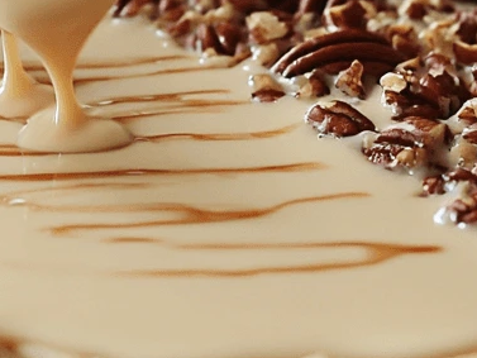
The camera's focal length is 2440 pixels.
Q1. Length of the chopped pecan @ (x=337, y=53)? In cm, please.
A1. approx. 2.4 centimeters

